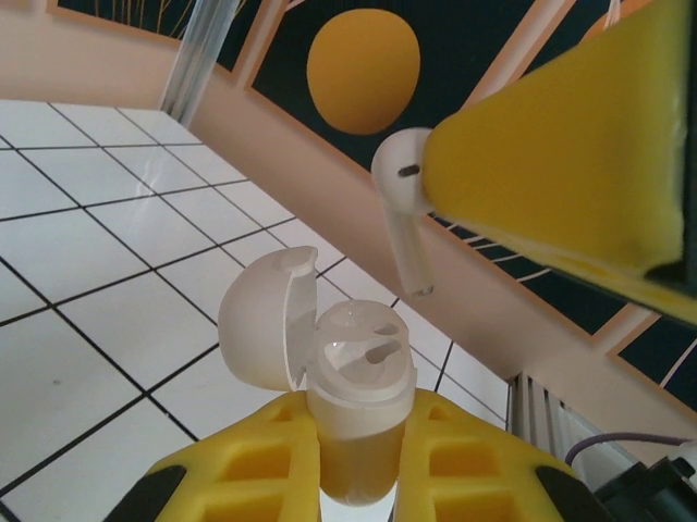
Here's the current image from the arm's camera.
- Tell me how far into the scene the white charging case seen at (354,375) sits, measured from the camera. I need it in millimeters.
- about 78 mm
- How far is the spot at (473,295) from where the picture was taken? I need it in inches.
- about 26.4 in
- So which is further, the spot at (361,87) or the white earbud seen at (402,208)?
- the spot at (361,87)
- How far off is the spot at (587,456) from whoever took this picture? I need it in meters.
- about 0.582 m
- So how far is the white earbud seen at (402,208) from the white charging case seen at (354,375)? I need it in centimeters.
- about 3.2 cm
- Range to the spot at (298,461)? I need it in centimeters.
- about 6.4 cm
